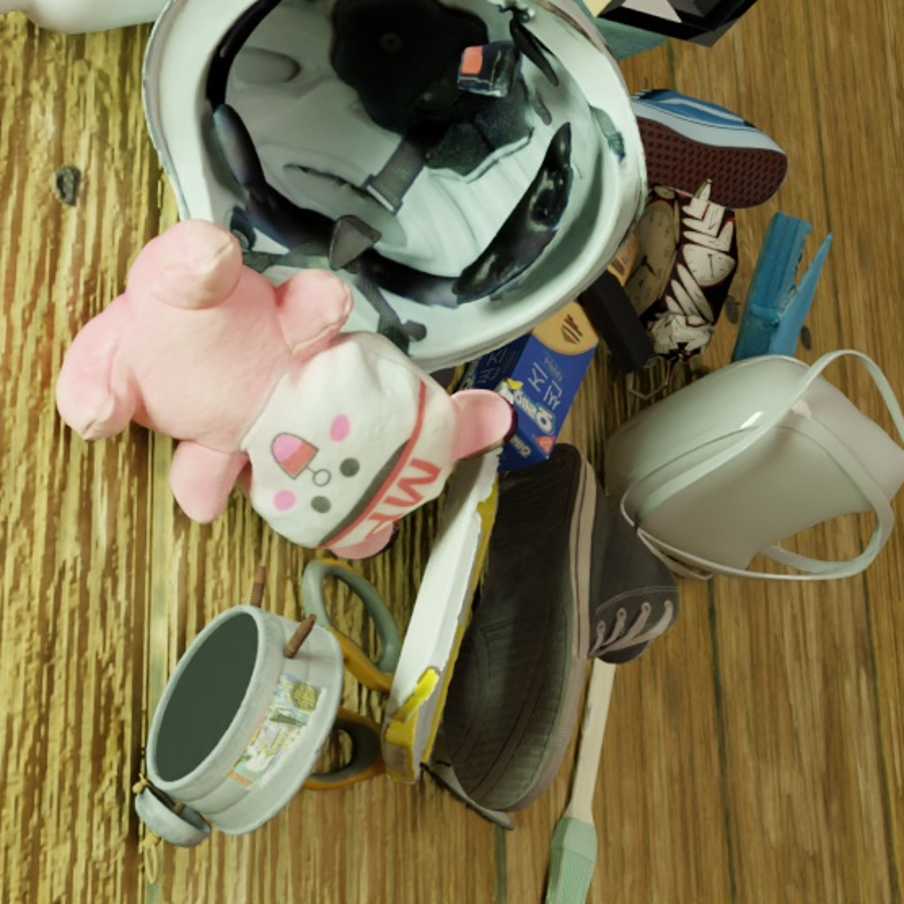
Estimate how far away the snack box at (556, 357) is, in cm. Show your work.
Edge pixels: (500, 456), (651, 352)
True size across the view: about 12.1 cm
Apparent size = sqrt((651 - 500)^2 + (456 - 352)^2) = 183 px
Focal length: about 1490 px
Depth = focal length * true size / apparent size = 1490 * 12.1 / 183 = 98.5 cm
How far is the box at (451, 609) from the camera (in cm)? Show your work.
Edge pixels: (489, 392), (402, 782)
True size across the view: about 22.1 cm
Apparent size = sqrt((489 - 402)^2 + (782 - 392)^2) = 400 px
Depth = focal length * true size / apparent size = 1490 * 22.1 / 400 = 82.3 cm
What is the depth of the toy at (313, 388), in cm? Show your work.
Edge pixels: (130, 271), (438, 495)
True size across the view: about 19.3 cm
Apparent size = sqrt((438 - 130)^2 + (495 - 271)^2) = 381 px
Depth = focal length * true size / apparent size = 1490 * 19.3 / 381 = 75.5 cm
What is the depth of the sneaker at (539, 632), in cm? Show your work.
Edge pixels: (621, 515), (432, 765)
True size across the view: about 19.0 cm
Apparent size = sqrt((621 - 432)^2 + (765 - 515)^2) = 313 px
Depth = focal length * true size / apparent size = 1490 * 19.0 / 313 = 90.4 cm
